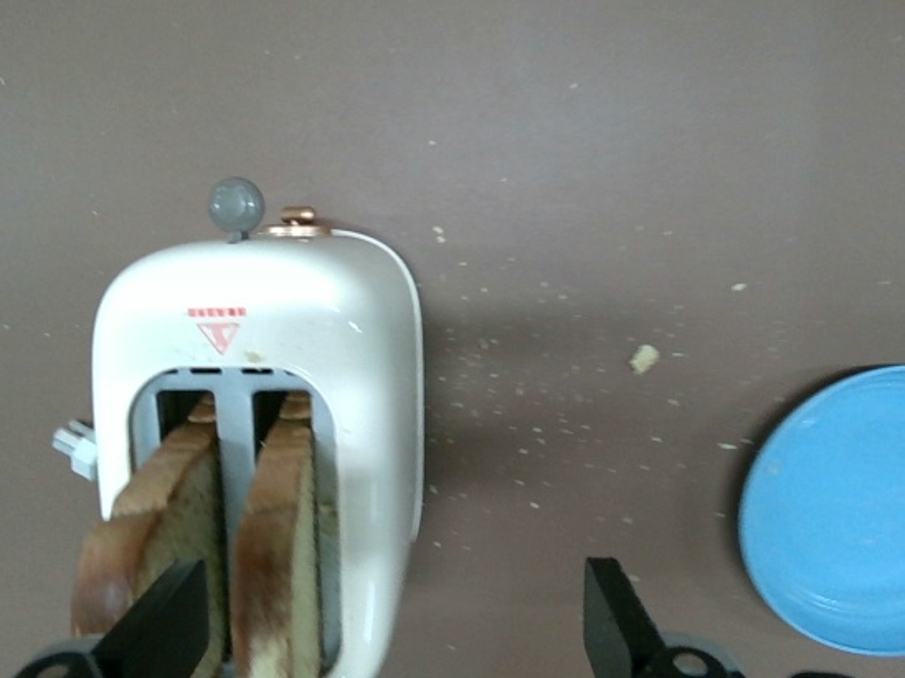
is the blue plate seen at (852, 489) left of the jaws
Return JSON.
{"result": false}
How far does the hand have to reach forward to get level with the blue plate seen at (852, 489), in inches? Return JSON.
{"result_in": 9.9}
